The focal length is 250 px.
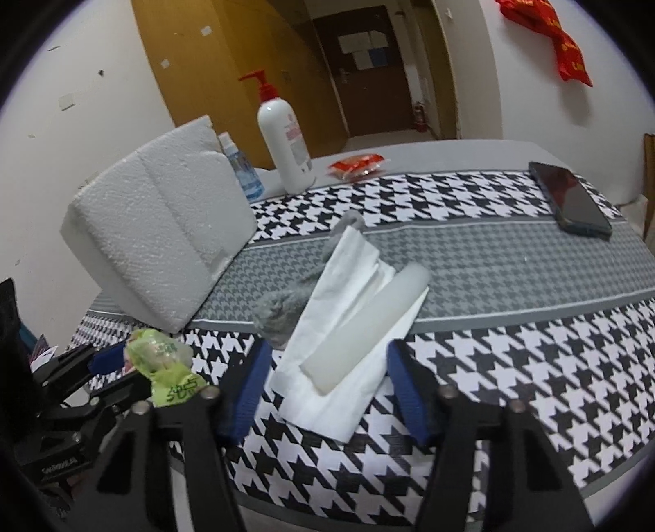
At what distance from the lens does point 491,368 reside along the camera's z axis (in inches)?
4.54

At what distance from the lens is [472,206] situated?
22.4 cm

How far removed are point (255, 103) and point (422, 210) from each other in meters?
1.39

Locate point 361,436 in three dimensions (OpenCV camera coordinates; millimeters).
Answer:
(18, 84, 114)

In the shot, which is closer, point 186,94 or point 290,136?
point 290,136

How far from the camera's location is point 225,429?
0.06 m

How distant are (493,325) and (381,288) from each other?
3.15 inches

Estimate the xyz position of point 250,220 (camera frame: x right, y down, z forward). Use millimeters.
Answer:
(-96, -71, 294)

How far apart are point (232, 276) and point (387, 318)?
0.17m

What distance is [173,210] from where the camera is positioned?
191 mm

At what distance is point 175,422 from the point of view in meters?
0.06

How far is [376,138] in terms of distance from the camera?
122.94 inches

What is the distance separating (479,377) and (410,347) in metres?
0.05

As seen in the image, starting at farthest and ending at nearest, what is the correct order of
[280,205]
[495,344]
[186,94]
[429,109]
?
[429,109], [186,94], [280,205], [495,344]

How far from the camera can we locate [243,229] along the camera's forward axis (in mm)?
283

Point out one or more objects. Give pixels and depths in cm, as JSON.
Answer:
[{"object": "pale roll", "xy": [369, 327], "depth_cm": 14.8}, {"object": "white tissue", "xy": [348, 311], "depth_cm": 15.7}, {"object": "foam box", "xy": [164, 242], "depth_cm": 18.6}, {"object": "grey sock", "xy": [283, 311], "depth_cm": 15.8}]

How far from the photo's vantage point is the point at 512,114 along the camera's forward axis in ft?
2.46

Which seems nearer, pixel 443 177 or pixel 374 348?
pixel 374 348
